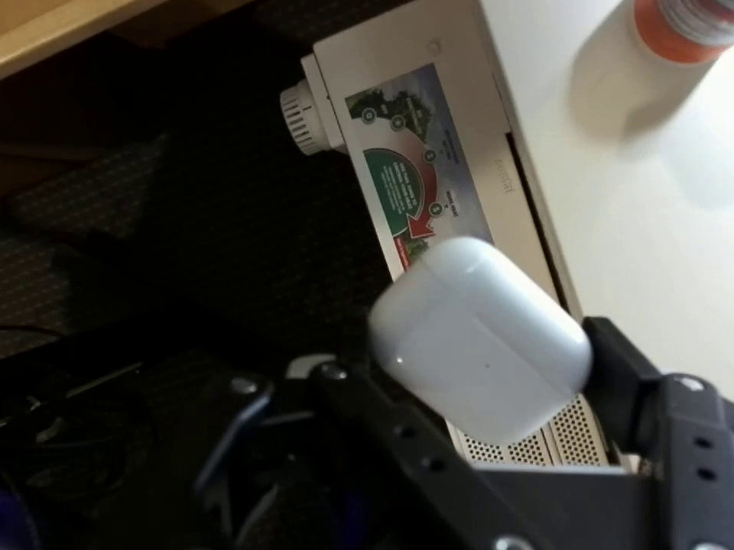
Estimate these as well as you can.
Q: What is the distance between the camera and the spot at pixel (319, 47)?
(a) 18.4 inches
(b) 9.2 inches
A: a
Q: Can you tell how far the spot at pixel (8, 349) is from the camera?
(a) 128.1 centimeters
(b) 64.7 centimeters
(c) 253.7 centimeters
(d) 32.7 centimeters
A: a
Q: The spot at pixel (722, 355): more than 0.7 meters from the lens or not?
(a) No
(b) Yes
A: a
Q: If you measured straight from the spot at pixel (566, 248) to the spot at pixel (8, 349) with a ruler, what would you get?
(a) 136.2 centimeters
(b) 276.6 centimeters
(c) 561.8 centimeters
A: a
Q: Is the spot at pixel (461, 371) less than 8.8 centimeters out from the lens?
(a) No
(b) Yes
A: a
